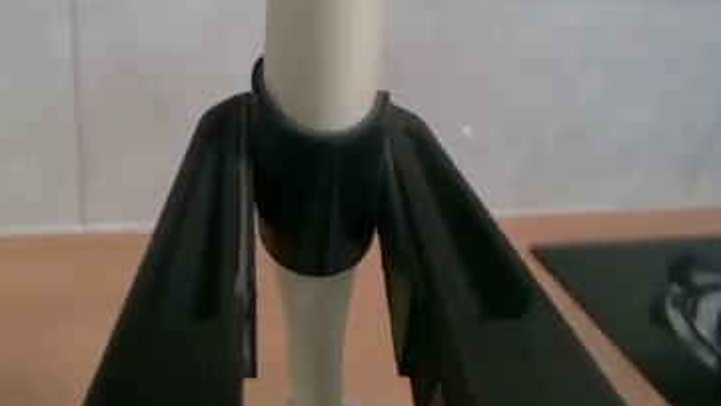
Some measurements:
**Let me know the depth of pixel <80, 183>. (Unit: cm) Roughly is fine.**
65 cm.

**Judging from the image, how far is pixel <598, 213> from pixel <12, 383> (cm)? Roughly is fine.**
72 cm.

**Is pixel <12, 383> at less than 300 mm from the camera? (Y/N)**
N.

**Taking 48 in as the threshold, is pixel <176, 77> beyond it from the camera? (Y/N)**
N.

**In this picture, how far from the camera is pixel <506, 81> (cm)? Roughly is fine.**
77 cm.

